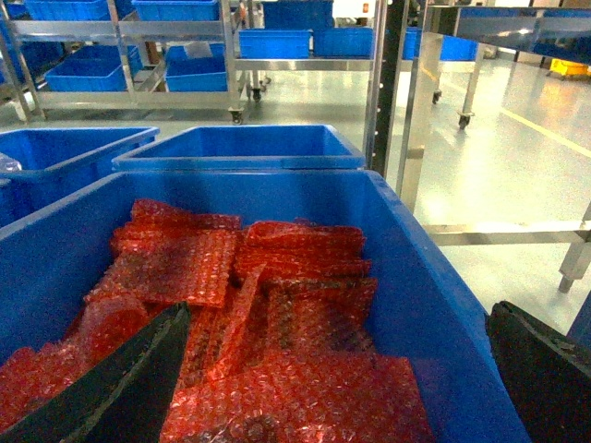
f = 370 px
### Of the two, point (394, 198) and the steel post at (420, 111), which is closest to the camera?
Point (394, 198).

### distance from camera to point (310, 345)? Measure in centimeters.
Its depth is about 31.5cm.

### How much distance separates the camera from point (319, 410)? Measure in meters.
It's roughly 0.211m from the lens.

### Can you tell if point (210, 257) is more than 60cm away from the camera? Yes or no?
No

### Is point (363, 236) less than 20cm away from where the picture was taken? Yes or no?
No

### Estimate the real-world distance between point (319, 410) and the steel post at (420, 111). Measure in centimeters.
I'd say 65.0cm.

